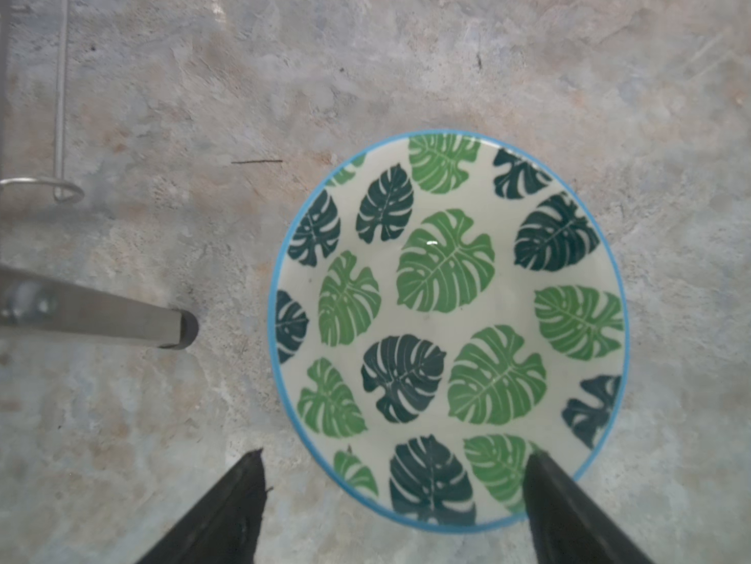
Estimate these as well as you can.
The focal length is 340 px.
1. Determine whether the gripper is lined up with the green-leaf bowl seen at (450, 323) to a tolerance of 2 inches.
yes
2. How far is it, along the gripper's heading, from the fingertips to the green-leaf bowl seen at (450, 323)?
7.0 centimeters forward.
